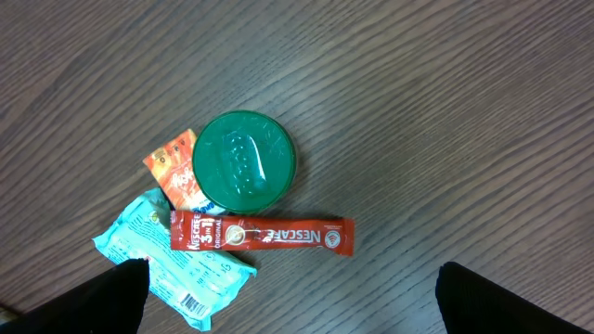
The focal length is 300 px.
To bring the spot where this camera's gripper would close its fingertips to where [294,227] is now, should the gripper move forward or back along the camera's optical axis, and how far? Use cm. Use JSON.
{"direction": "forward", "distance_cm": 16.0}

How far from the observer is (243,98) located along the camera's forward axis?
0.272 meters

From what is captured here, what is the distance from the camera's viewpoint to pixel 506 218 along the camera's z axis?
0.267 m

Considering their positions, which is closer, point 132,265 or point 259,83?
point 132,265

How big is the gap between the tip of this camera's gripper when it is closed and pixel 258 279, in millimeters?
204

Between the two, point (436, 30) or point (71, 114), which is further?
point (71, 114)

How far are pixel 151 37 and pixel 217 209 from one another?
169 mm

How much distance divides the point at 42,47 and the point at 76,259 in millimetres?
203

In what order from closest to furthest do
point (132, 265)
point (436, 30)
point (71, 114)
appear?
point (132, 265) < point (436, 30) < point (71, 114)

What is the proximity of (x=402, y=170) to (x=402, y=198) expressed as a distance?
2.5 centimetres

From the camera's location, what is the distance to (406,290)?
276 millimetres

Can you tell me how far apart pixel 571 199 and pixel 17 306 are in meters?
0.532

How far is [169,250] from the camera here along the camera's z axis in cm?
26.2

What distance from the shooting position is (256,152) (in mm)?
191

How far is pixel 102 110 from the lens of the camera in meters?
0.280

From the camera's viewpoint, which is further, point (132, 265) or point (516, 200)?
point (516, 200)

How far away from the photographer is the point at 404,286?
0.276m

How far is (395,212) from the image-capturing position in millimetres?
272

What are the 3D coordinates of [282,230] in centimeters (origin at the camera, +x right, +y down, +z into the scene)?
(-1.0, 5.4, 25.3)

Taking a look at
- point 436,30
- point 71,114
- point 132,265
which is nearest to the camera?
point 132,265

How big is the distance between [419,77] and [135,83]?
0.846 ft

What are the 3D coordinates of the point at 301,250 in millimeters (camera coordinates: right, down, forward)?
(6, 79, 279)

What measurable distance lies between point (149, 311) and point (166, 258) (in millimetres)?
71

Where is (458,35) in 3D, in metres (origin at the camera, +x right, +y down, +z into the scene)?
(0.142, -0.113, 0.260)

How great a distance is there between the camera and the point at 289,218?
0.277 metres

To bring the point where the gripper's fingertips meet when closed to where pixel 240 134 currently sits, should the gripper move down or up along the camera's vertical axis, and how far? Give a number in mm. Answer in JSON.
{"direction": "up", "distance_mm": 54}

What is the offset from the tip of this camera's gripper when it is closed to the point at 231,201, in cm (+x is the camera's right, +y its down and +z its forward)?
(-4.1, -1.1, 10.4)
